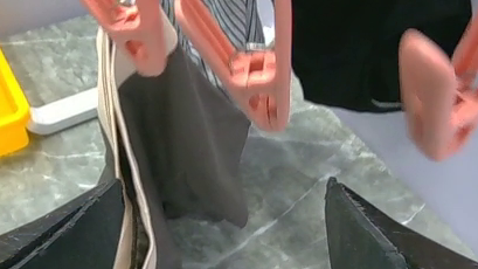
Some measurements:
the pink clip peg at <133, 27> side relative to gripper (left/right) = Left.
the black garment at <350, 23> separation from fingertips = 34.8 centimetres.
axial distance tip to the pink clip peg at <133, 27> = 6.5 centimetres.
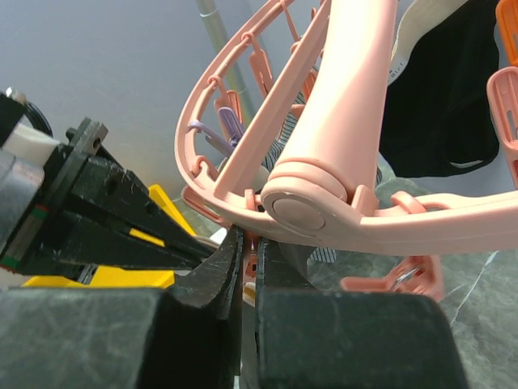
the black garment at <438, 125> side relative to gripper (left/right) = Right.
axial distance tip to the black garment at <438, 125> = 22.3 centimetres.
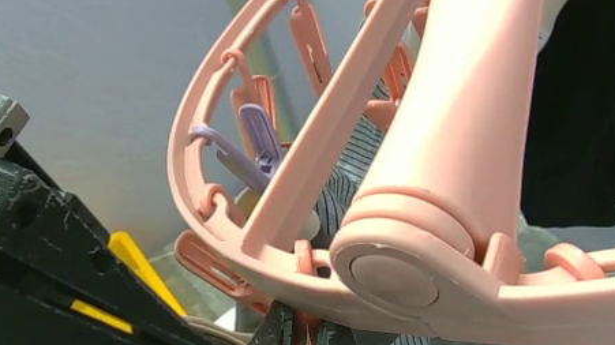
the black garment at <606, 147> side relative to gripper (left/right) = Right.
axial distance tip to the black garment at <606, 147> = 22.2 centimetres.
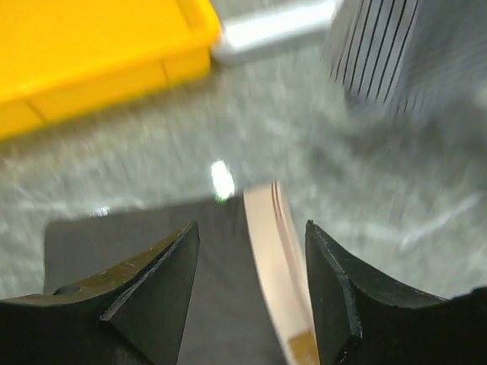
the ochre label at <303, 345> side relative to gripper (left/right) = Right.
